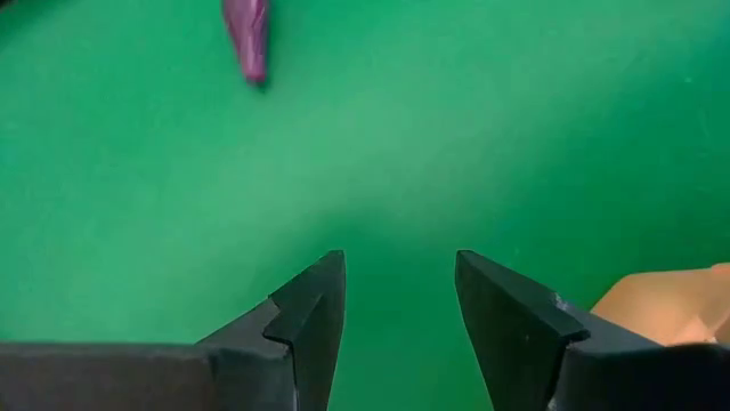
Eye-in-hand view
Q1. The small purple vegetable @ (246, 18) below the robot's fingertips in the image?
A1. no

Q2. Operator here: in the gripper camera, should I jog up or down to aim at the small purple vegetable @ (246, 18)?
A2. up

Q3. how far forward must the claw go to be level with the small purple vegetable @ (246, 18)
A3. 0.094 m

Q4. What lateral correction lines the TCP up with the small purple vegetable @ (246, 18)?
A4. left by 0.067 m

